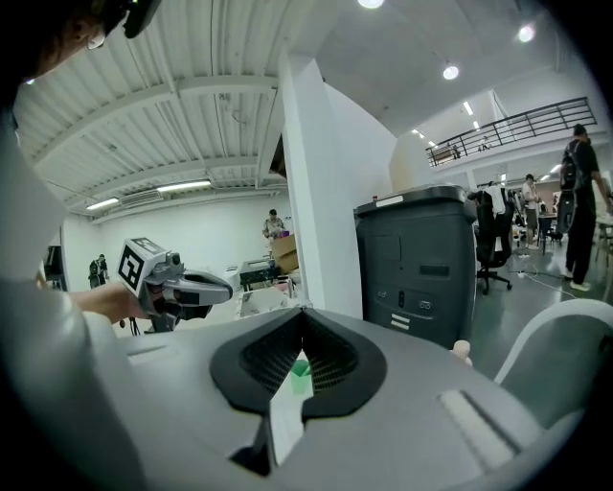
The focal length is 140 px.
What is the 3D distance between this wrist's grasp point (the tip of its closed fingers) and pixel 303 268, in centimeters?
157.1

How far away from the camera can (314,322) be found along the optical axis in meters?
0.091

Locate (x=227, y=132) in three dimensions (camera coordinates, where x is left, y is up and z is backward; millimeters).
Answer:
(1221, 1708, -1802)

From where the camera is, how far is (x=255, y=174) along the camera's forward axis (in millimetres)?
3186

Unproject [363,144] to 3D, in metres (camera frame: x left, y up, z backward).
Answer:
(-1.003, 1.662, -2.113)

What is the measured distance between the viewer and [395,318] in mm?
618

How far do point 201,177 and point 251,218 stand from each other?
1750 mm

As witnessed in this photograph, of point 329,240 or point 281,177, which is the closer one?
point 329,240

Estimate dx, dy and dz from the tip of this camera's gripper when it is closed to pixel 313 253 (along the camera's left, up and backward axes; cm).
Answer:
(-5.0, -0.9, -60.7)

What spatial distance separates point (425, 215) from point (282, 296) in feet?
3.736

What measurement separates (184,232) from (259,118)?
3.585 metres

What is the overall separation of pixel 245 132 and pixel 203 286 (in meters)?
2.623

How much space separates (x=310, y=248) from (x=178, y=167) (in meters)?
3.216

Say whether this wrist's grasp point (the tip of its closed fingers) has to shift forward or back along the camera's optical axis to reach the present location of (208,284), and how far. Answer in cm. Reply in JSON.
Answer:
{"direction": "forward", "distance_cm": 9.7}

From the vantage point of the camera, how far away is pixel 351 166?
2.002 metres

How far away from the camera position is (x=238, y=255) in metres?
3.928

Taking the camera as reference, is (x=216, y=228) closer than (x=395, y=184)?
No

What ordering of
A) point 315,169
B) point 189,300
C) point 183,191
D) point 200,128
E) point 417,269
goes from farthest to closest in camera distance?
point 183,191
point 200,128
point 315,169
point 417,269
point 189,300

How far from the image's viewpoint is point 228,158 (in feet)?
8.077

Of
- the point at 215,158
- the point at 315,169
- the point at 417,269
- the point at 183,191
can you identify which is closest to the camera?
the point at 417,269

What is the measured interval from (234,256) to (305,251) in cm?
368.5

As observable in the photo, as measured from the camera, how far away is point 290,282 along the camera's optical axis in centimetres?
100.5

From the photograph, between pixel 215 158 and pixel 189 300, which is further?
pixel 215 158

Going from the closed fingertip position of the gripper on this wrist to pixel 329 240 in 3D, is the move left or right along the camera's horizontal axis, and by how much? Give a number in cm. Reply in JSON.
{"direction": "right", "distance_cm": 12.7}

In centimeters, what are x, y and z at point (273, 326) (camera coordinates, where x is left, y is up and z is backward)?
(1.9, -5.2, -8.0)

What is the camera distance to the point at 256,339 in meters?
0.063

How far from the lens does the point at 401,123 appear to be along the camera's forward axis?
383.9 centimetres
